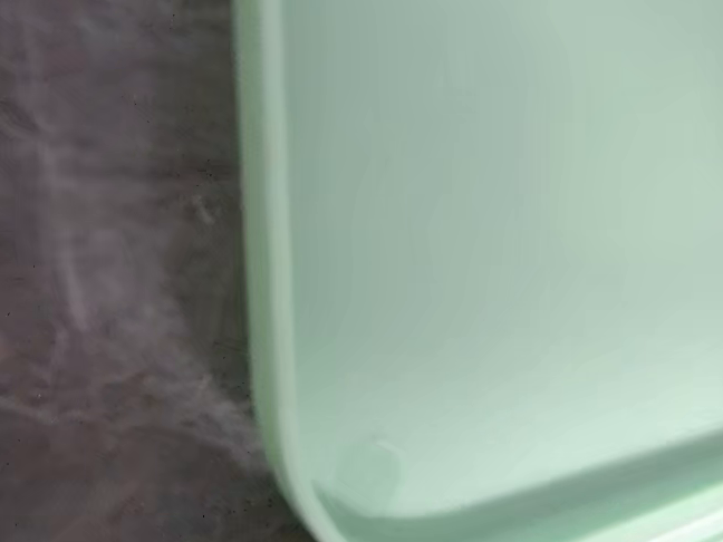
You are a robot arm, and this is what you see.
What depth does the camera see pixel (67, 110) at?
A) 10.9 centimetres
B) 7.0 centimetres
B
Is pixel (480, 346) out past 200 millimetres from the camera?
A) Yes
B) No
B
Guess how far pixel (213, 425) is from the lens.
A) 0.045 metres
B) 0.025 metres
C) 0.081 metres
C
